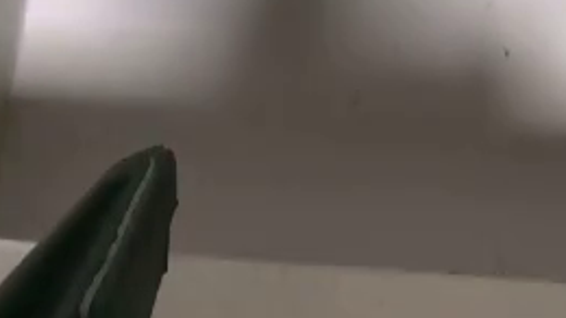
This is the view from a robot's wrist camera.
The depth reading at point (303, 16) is 296 mm.
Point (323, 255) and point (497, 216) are 68 mm apart.
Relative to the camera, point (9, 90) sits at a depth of 301 mm.
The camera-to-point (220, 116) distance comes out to 288 mm.
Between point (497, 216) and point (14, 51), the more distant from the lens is point (14, 51).
